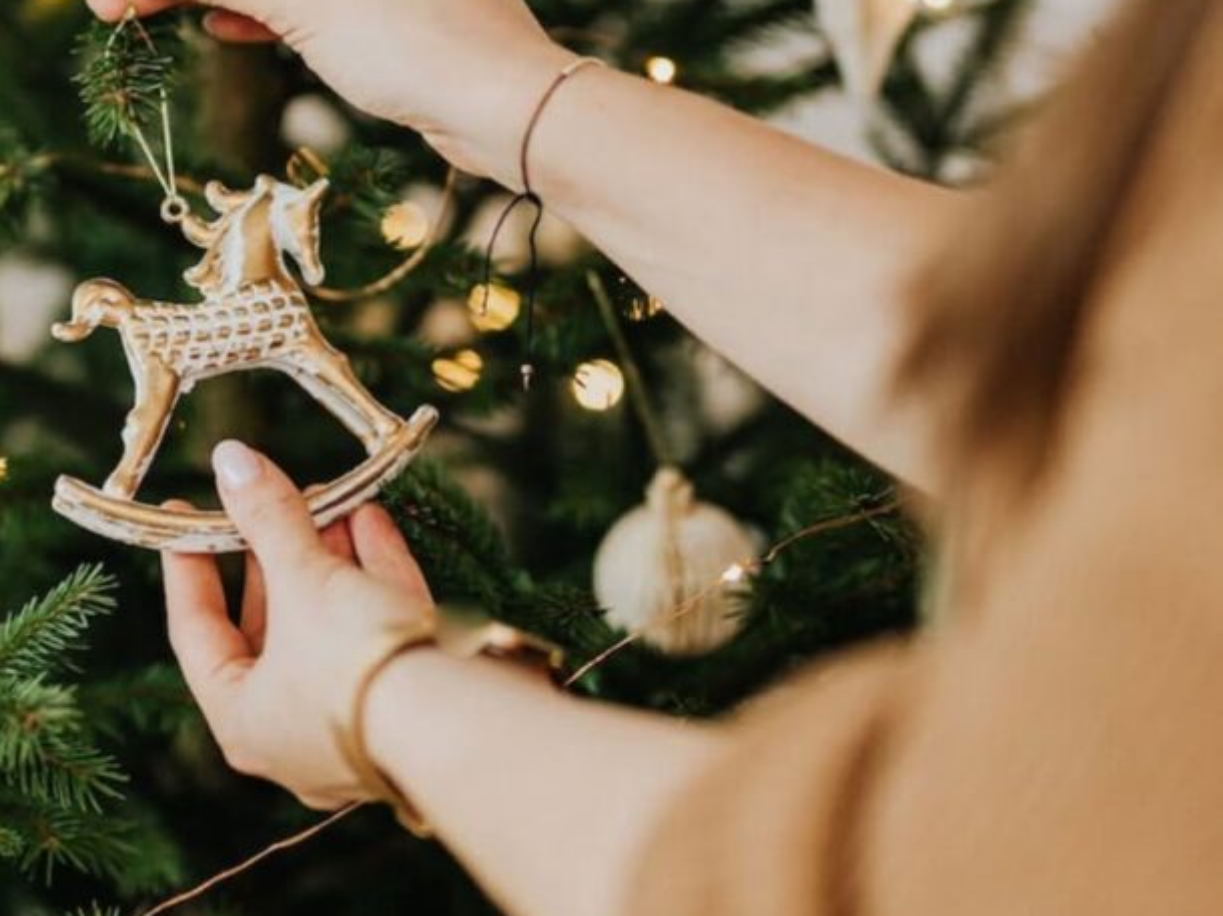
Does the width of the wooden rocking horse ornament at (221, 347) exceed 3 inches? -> yes
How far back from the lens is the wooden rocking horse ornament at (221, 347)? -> I'd say 88.2 centimetres.
